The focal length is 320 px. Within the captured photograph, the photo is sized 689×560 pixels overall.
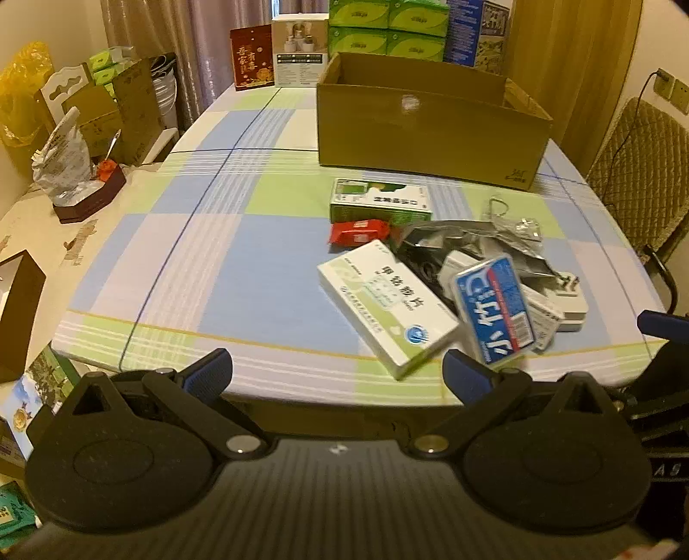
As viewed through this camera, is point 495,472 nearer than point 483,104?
Yes

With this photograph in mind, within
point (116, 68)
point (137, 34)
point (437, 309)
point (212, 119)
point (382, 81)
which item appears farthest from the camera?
point (137, 34)

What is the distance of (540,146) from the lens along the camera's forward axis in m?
0.361

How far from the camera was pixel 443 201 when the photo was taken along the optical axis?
40.1 cm

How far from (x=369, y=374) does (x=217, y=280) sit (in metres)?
0.175

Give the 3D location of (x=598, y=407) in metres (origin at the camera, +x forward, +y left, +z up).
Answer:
(0.060, -0.071, -0.037)

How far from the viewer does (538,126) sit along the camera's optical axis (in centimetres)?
33.9

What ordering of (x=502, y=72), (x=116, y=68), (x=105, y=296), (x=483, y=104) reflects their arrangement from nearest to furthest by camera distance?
(x=105, y=296), (x=483, y=104), (x=502, y=72), (x=116, y=68)

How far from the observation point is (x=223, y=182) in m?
0.418

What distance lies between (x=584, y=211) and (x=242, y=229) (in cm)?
52.3

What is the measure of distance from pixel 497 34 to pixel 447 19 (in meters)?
0.184

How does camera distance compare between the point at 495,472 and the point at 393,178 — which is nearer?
the point at 495,472

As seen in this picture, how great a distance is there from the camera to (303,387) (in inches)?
9.49

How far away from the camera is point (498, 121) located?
347 mm

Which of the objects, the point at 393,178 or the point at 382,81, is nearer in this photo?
the point at 393,178

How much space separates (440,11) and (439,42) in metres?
0.077

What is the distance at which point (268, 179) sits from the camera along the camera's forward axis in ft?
1.382

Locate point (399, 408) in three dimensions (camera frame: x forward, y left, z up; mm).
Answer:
(231, -46, -105)

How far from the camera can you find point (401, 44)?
0.564 metres

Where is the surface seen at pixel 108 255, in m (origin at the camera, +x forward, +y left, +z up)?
(0.327, 0.290, 0.023)

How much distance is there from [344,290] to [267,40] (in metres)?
0.633

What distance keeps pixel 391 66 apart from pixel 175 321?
20.50 inches

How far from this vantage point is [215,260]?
0.325m
